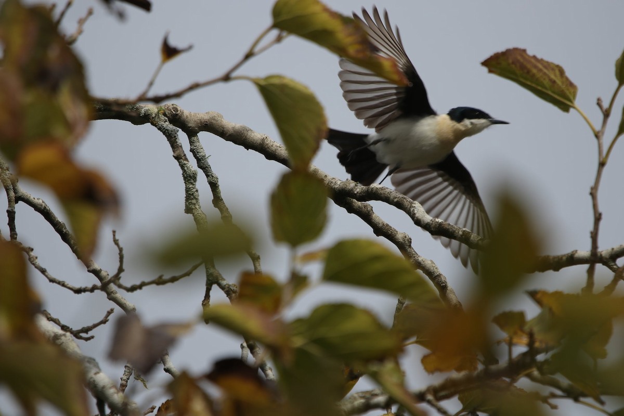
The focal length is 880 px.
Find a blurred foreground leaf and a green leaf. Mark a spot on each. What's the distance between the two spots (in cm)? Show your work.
Blurred foreground leaf: at (70, 189), depth ~ 55.9 cm
Green leaf: at (377, 271), depth ~ 59.2 cm
Difference in the image plane ~ 20.5 cm
Depth difference = 59.2 - 55.9 = 3.3 cm
Straight-line distance = sqrt(difference in the image plane**2 + depth difference**2) = sqrt(20.5**2 + 3.3**2) = 20.8 cm
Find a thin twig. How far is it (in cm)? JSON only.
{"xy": [594, 195], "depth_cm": 68.6}
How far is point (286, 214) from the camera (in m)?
0.602
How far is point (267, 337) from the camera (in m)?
0.577
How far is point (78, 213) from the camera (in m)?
0.576
